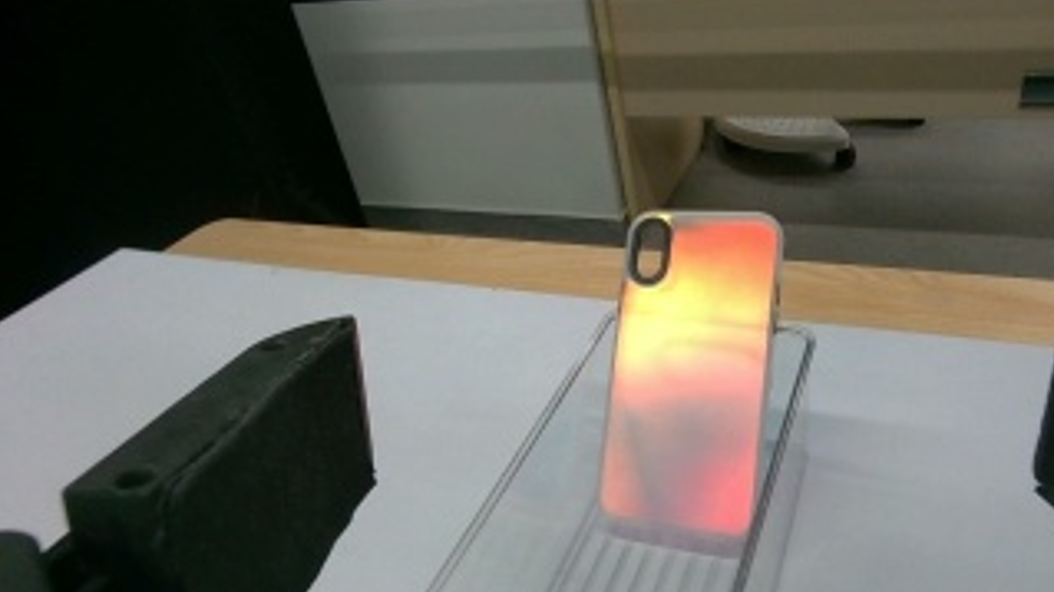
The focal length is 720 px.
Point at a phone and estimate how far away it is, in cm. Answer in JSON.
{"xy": [698, 305], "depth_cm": 32.5}
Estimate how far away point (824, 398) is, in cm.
38.3
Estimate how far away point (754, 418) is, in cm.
31.1
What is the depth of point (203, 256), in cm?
67.0
